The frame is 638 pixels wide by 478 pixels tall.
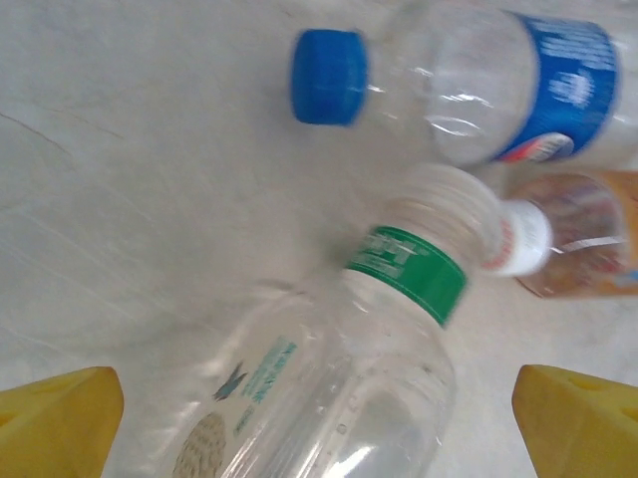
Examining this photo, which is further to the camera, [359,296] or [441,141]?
[441,141]

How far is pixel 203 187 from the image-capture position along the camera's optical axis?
141 millimetres

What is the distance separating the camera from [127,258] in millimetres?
131

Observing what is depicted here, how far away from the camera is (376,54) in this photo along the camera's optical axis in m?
0.125

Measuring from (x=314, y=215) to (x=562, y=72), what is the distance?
9.9 centimetres

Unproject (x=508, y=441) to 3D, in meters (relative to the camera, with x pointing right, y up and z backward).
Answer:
(0.099, -0.102, -0.195)

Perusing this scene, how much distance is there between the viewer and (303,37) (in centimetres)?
12.4

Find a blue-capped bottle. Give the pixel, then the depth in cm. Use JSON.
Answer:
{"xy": [478, 84], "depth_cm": 12.6}

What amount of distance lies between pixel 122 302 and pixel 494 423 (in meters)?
0.180

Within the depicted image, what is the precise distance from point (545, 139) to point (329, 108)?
0.082 m

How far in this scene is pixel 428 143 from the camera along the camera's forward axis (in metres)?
0.140

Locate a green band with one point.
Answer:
(413,268)

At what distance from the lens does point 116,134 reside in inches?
5.13

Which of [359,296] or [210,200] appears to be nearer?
[359,296]

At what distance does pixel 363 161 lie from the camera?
0.166 metres

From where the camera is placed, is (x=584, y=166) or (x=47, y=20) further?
(x=584, y=166)

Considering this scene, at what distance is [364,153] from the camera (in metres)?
0.166

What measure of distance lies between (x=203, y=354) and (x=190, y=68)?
0.337 feet

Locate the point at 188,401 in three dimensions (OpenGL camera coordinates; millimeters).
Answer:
(-44, -57, -138)
